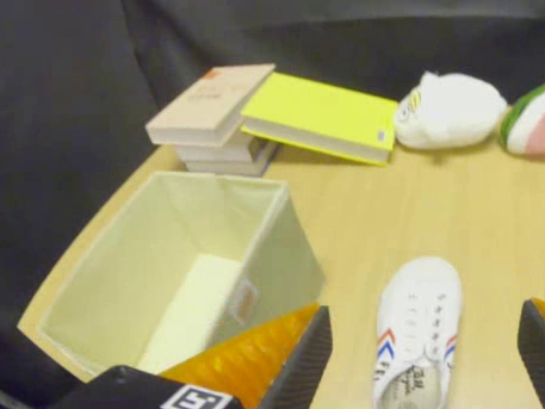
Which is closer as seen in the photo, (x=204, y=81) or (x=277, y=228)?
(x=277, y=228)

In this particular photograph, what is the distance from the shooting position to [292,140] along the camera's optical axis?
25.00 inches

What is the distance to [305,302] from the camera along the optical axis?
16.77 inches

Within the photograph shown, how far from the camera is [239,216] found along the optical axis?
0.461 meters

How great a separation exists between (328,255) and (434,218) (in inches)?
6.20

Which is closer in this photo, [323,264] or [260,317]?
[260,317]

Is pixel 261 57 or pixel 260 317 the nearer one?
pixel 260 317

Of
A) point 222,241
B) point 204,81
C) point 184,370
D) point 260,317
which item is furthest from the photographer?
point 204,81

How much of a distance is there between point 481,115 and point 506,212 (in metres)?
0.204

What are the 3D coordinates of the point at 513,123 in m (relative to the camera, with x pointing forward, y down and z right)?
(0.525, -0.150, 0.388)

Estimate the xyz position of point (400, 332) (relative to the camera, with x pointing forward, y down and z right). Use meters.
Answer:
(0.339, 0.144, 0.111)

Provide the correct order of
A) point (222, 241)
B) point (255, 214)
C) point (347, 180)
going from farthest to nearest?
1. point (347, 180)
2. point (222, 241)
3. point (255, 214)

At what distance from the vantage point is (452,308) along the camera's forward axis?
1.124 feet

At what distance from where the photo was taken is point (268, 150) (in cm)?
73.2

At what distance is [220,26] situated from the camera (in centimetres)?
92.2

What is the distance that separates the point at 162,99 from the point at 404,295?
106.3cm

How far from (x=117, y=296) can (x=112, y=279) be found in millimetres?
25

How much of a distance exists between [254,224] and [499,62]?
26.60 inches

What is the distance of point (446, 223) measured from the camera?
1.566 ft

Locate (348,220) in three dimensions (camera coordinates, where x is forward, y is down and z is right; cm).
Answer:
(54.3, 2.5, 10.8)

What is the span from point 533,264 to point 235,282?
1.101 ft

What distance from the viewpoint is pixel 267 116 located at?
0.627m

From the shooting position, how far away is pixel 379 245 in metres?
0.486
